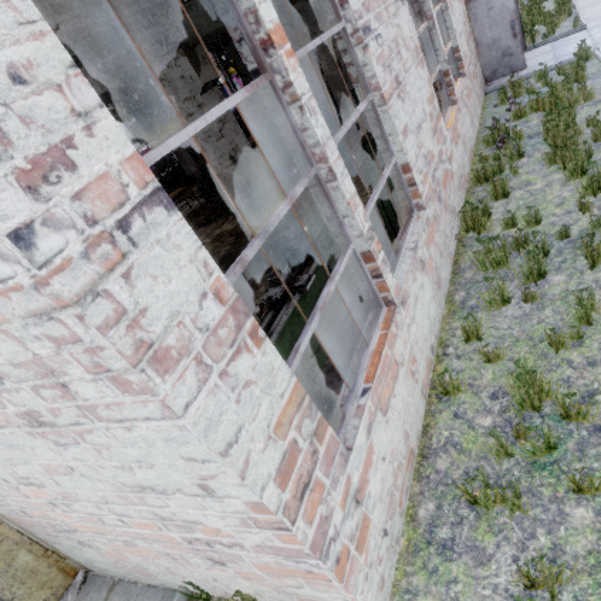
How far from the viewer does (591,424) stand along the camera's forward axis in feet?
12.1

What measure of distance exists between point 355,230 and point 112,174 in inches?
95.7

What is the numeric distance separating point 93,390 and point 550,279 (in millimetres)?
5134

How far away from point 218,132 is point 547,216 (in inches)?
208

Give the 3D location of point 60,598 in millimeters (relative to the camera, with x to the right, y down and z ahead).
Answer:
(-2456, 3120, 5103)

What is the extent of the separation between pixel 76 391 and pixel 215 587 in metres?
2.73

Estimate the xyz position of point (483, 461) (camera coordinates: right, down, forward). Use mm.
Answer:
(1682, 1464, 3942)

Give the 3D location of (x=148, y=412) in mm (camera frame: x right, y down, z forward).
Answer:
(-694, 529, 2247)

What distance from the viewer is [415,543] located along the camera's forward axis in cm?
370

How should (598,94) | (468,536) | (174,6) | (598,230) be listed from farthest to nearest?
(598,94), (174,6), (598,230), (468,536)

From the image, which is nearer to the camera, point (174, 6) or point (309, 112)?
point (309, 112)

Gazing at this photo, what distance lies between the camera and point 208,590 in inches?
167

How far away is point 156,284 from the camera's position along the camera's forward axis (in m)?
2.18

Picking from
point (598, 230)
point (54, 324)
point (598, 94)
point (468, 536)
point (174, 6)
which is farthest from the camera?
point (598, 94)

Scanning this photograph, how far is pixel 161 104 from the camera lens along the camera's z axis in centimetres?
1481

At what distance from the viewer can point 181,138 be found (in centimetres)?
263

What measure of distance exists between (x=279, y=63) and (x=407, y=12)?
14.3 ft

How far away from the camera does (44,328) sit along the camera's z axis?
204 cm

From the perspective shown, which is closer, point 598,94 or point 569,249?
point 569,249

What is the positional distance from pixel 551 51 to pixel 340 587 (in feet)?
49.2

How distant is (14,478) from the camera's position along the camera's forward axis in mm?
3705

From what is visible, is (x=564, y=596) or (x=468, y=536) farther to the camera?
(x=468, y=536)

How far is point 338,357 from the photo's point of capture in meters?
6.01
